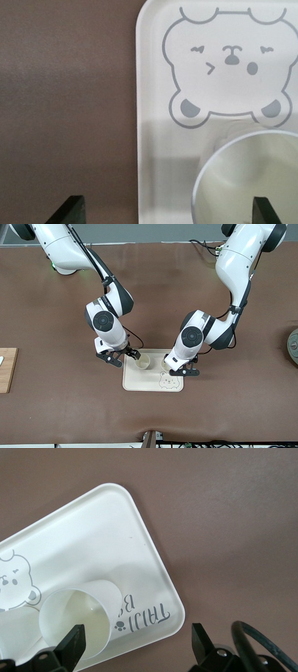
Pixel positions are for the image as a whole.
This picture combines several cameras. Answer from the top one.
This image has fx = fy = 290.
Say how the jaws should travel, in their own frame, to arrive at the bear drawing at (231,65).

1.7in to the right, 3.4in up and 2.2in forward, gripper frame.

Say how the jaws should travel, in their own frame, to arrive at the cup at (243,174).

2.1in to the right, 0.1in up and 2.3in forward, gripper frame.

